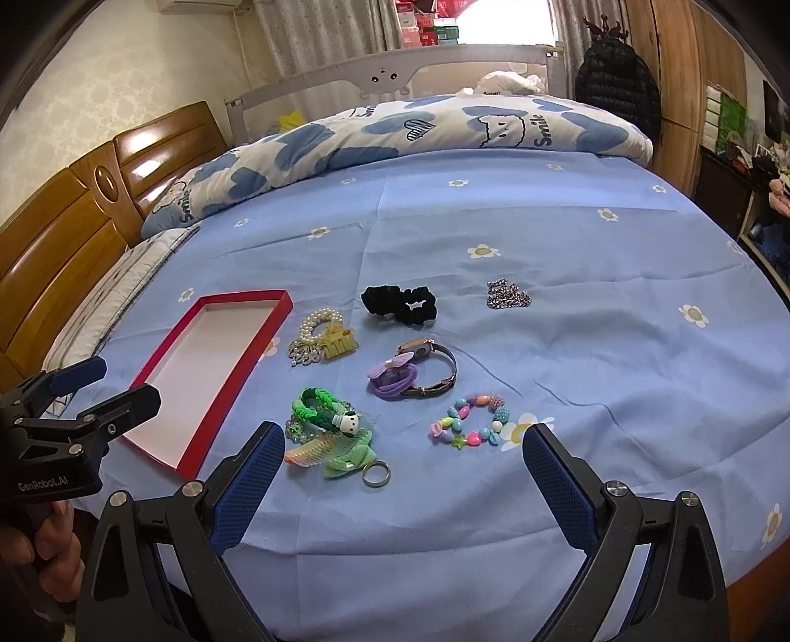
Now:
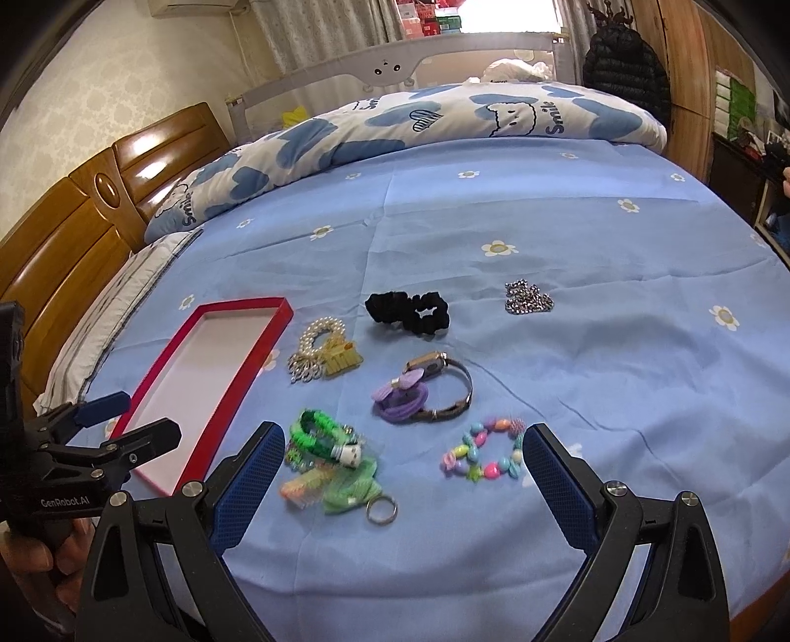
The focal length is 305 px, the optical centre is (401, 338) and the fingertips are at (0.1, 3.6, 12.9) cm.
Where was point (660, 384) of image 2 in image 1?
[629, 370]
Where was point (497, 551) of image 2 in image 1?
[482, 509]
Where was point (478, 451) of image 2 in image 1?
[461, 422]
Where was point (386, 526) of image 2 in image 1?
[380, 488]
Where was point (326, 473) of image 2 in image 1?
[326, 442]
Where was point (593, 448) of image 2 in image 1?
[564, 421]
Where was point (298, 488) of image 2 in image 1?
[301, 454]
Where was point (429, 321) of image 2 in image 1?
[418, 313]
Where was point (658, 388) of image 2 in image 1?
[627, 373]
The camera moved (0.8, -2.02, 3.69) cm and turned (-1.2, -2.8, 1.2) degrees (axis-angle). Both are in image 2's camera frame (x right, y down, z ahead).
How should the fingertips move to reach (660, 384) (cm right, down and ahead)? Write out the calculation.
In image 1: (629, 370)
Lens distortion: too large to triangulate
Estimated depth ≈ 20.5 cm
Right of the camera ≈ 24.3 cm
Down from the camera ≈ 4.3 cm
From the fingertips = (right, down, depth) - fingertips = (24.3, 4.3, 20.5) - (0.1, 3.6, 12.9) = (24.2, 0.7, 7.6) cm
If I closed now, would that point be between the fingertips? no
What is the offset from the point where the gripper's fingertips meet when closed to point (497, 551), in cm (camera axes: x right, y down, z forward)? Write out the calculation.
In image 1: (482, 509)
Lens distortion: too large to triangulate
Estimated depth ≈ 16.1 cm
Right of the camera ≈ 6.5 cm
Down from the camera ≈ 14.4 cm
From the fingertips = (right, down, depth) - fingertips = (6.5, 14.4, 16.1) - (0.1, 3.6, 12.9) = (6.4, 10.8, 3.2) cm
If I closed now, would that point be between the fingertips? no
